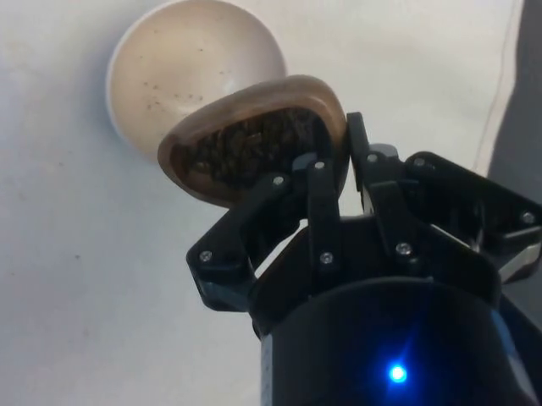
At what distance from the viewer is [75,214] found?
410mm

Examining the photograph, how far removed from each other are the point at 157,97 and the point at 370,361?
1.025 ft

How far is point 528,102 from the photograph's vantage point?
1.627ft

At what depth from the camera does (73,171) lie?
39.0 centimetres

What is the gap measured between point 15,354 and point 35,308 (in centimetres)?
5.6

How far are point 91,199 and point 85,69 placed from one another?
103 millimetres

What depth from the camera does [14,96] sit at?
0.35 meters

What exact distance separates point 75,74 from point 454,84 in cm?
31.2

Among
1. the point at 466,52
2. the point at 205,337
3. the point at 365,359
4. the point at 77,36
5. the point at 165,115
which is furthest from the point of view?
the point at 205,337

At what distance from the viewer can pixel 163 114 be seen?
14.96 inches

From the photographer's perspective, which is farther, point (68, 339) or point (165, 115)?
point (68, 339)

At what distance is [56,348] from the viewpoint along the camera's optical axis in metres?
0.48

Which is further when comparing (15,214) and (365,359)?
(15,214)

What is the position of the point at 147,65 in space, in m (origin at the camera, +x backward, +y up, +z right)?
(-0.363, 0.103, -0.088)

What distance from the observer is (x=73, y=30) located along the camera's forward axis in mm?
339

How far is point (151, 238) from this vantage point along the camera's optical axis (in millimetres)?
445

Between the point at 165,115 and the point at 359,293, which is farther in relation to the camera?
the point at 165,115

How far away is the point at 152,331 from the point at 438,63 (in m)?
0.36

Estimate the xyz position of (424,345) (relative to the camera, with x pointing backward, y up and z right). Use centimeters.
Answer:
(-10.5, -2.7, 3.1)

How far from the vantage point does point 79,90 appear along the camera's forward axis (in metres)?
0.36

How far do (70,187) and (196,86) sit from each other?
0.406ft

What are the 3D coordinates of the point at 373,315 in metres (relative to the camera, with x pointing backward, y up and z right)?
(-0.112, -0.023, 0.022)

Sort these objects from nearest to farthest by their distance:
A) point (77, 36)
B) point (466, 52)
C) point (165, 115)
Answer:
point (77, 36), point (165, 115), point (466, 52)
